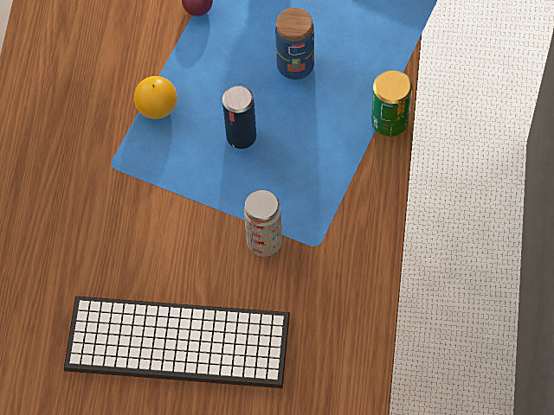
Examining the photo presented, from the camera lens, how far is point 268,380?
2.58 meters

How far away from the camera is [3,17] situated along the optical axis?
2878 mm

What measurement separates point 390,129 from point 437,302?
0.80 meters

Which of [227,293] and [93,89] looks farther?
[93,89]

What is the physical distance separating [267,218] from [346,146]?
28.4 centimetres

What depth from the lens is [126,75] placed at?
2858mm

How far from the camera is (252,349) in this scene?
8.519ft

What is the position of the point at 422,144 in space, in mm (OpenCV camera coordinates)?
(333, -143, 3648)

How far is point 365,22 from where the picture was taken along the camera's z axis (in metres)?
2.90

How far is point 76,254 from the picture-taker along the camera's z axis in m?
2.70

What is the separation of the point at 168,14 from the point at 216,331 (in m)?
0.64

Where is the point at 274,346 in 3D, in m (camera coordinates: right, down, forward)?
(-0.004, 0.226, 2.599)

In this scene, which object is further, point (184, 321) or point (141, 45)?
point (141, 45)

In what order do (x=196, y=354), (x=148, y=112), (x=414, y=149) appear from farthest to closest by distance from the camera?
(x=414, y=149), (x=148, y=112), (x=196, y=354)

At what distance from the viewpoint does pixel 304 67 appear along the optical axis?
110.56 inches

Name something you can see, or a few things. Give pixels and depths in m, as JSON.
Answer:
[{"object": "jar", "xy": [294, 43], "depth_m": 2.736}]

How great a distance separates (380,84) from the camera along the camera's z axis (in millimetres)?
2695

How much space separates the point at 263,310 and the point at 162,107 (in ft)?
1.34
